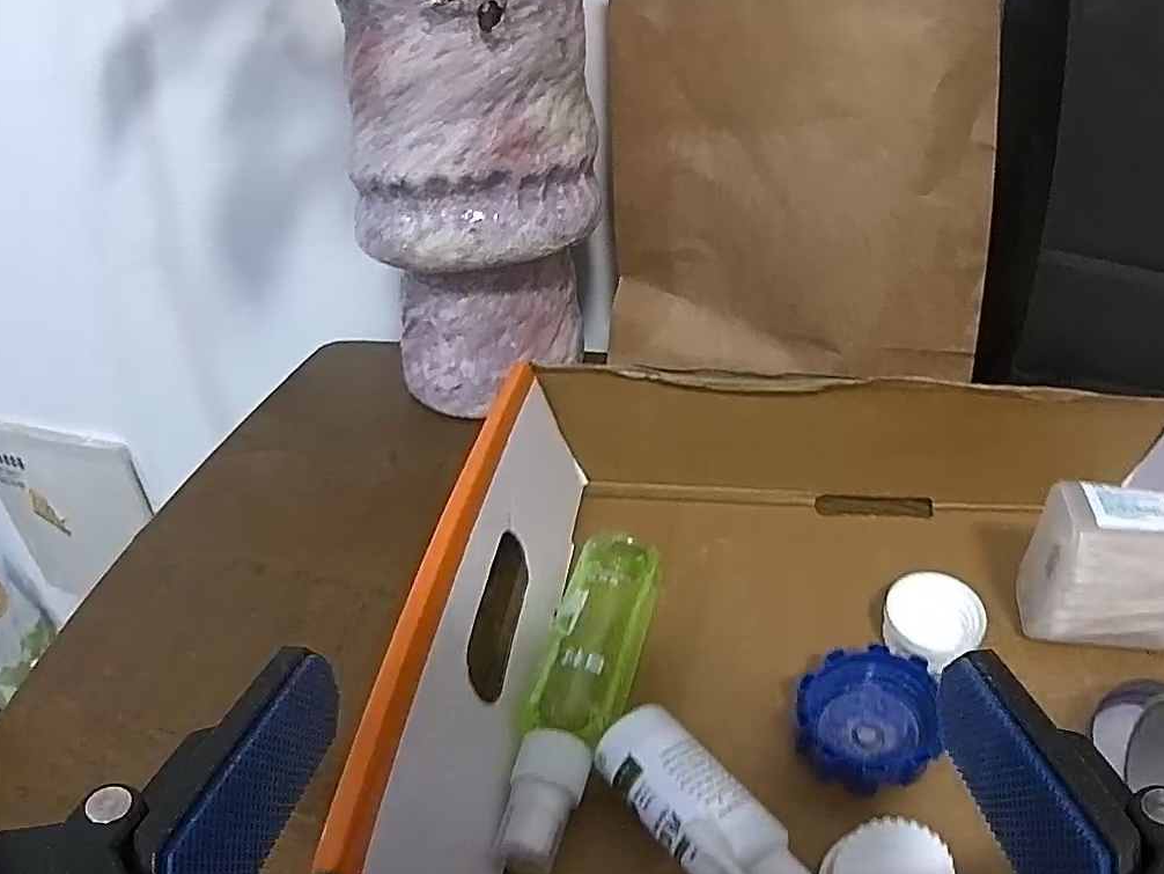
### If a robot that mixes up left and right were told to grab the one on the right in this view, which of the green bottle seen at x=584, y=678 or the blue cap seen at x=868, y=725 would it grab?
the green bottle

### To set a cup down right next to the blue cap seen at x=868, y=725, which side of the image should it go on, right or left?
right

